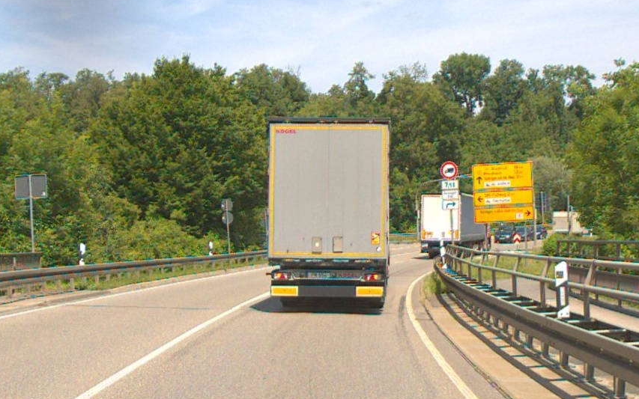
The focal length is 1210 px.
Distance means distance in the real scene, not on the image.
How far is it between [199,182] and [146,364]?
49629 mm

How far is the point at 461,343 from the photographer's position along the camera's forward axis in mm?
17456

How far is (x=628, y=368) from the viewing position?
379 inches

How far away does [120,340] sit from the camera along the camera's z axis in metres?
18.2

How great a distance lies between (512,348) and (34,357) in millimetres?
6322

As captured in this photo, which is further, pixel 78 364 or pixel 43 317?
pixel 43 317

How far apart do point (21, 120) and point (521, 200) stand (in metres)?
29.9

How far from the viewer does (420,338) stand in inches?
741

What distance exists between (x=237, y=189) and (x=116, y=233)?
20982 millimetres

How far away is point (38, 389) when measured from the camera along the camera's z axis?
12142 mm

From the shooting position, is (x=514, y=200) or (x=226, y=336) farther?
(x=514, y=200)

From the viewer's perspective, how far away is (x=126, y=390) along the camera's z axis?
40.2 feet

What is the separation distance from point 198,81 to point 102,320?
45.3 metres

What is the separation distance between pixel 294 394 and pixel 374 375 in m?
2.08

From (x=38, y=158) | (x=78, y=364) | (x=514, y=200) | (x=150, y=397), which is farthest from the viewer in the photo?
(x=514, y=200)

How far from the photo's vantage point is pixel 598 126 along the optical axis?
119ft

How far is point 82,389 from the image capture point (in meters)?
12.1

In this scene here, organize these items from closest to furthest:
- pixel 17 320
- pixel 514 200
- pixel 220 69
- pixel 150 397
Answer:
pixel 150 397
pixel 17 320
pixel 514 200
pixel 220 69

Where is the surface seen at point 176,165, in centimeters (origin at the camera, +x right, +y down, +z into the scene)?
(-746, -167, 6294)

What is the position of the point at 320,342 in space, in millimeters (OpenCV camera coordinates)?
(13, 2033, 17966)

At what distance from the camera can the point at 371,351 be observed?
16849 millimetres

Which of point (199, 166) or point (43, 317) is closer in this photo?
point (43, 317)

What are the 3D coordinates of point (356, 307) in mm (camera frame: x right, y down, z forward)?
(856, 2352, 27613)
